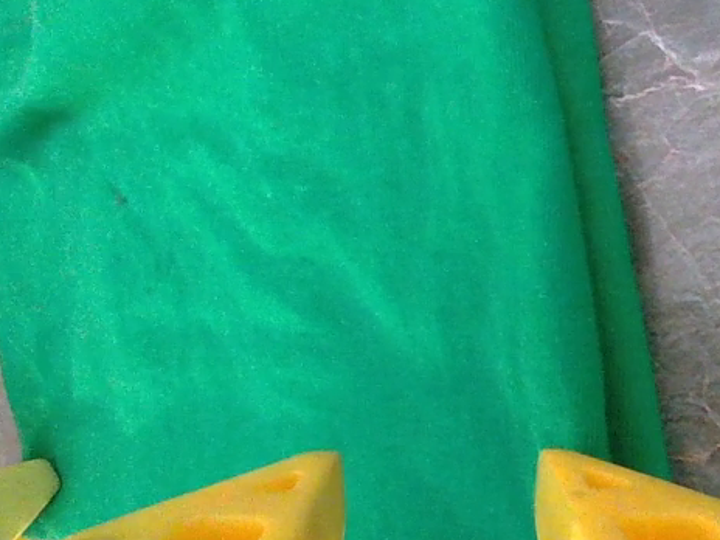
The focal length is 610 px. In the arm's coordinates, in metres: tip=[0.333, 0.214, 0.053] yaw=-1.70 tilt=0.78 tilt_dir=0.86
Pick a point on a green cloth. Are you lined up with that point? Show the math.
Green cloth: at (278, 128)
Where the gripper would land if lowered straight down: (537, 427)
Gap right in the image ≈ -0.074 m
Gap up in the image ≈ 0.064 m
Image right, in the arm's axes = (cos(yaw), sin(yaw)) = (cos(-1.70), sin(-1.70)) = (-0.129, -0.992)
Image up, in the arm's axes = (-sin(yaw), cos(yaw)) = (0.992, -0.129)
Move = gap right × image right + gap up × image up = -0.074 × (-0.129, -0.992) + 0.064 × (0.992, -0.129) = (0.073, 0.065) m
Goal = tip + move = (0.333, 0.214) + (0.073, 0.065) = (0.406, 0.279) m
Distance to move = √(0.073² + 0.065²) = 0.098 m
Lined up (within 0.02 m)? 0.098 ≥ 0.02, so no
